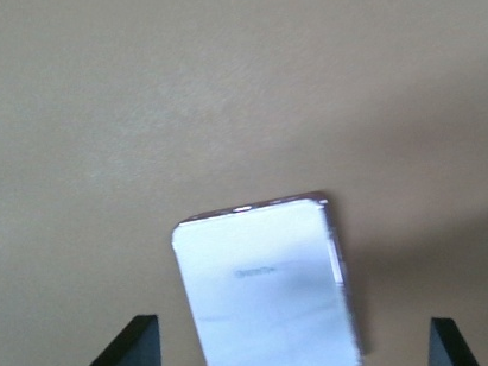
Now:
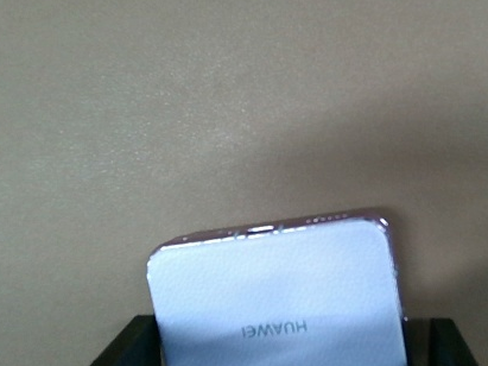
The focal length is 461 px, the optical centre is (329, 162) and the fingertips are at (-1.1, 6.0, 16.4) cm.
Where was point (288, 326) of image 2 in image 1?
[263, 269]
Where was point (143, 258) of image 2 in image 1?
[168, 231]
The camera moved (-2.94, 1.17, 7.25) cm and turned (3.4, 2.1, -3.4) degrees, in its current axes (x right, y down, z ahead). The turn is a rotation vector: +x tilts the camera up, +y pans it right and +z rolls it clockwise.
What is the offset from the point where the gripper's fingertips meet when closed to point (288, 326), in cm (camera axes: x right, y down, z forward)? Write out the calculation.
Match in image 1: (263, 269)
Lens distortion: small
Corrected for the turn = (263, 269) rotated by (-3.4, -2.1, 3.4) degrees = (237, 294)
Parallax in x = 237 - 288 = -51 px
Pixels from centre = 237 - 329 = -92 px
Depth = (focal length * move right - pixels from centre * move ahead) / parallax = (461 * (-2.94) - (-92) * 7.25) / (-51) = (-1355.34 - (-667)) / (-51) = -688.34 / (-51) = 13.5 cm
Right of the camera = (x - centre x) * depth / focal length = (288 - 329) * 13.5 / 461 = -1.2 cm
Down from the camera = (y - centre y) * depth / focal length = (326 - 162) * 13.5 / 461 = 4.8 cm
Offset = (right, down, depth) - fingertips = (-1.2, 4.8, 13.5) - (-1.1, 6.0, 16.4) = (-0.1, -1.2, -2.9) cm
Between the fingers? maybe
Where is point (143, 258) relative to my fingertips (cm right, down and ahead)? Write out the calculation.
Match in image 1: (168, 231)
Lens distortion: small
Corrected for the turn = (168, 231) rotated by (-3.4, -2.1, 3.4) degrees = (142, 250)
Parallax in y = 250 - 258 = -8 px, too small to triangulate
Depth ≈ 15.6 cm
Right of the camera = (x - centre x) * depth / focal length = (143 - 329) * 15.6 / 461 = -6.3 cm
Down from the camera = (y - centre y) * depth / focal length = (258 - 162) * 15.6 / 461 = 3.2 cm
Offset = (right, down, depth) - fingertips = (-6.3, 3.2, 15.6) - (-1.1, 6.0, 16.4) = (-5.2, -2.8, -0.8) cm
Between the fingers? no
